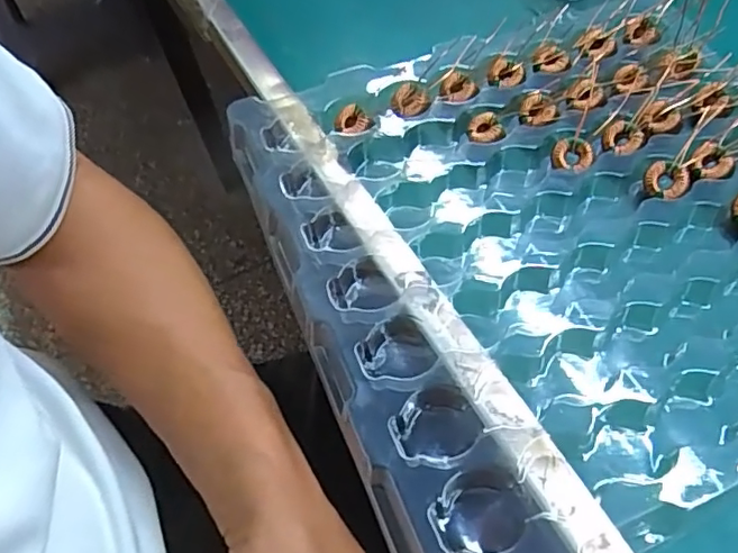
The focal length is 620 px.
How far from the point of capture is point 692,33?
0.366m

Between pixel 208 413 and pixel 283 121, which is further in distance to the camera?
pixel 283 121

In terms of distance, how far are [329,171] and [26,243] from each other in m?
0.153

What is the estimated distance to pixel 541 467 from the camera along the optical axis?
24.7 centimetres

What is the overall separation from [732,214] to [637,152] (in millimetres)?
58

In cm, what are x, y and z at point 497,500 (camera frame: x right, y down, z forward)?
(5.0, 8.8, 24.0)

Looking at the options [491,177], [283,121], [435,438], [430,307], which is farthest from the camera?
[283,121]

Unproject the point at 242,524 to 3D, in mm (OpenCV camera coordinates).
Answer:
(-58, 114, 291)

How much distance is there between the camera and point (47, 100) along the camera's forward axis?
31.9cm

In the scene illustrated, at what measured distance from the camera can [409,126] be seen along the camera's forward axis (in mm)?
354

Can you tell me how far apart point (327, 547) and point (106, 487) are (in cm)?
11.9

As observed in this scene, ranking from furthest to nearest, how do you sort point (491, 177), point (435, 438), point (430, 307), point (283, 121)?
point (283, 121) → point (491, 177) → point (430, 307) → point (435, 438)

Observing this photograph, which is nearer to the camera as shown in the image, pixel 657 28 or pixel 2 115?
pixel 2 115

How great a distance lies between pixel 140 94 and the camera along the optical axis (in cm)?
165.8

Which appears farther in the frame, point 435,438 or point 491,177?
point 491,177

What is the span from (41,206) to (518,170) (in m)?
0.241

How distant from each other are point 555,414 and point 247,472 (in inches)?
5.67

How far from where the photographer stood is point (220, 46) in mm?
452

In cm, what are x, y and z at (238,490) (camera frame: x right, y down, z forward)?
(-6.0, 10.0, 29.5)

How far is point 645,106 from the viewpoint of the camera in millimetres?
333

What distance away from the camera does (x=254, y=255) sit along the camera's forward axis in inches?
48.60

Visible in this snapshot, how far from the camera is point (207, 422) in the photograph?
1.026 feet

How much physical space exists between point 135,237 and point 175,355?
0.271ft
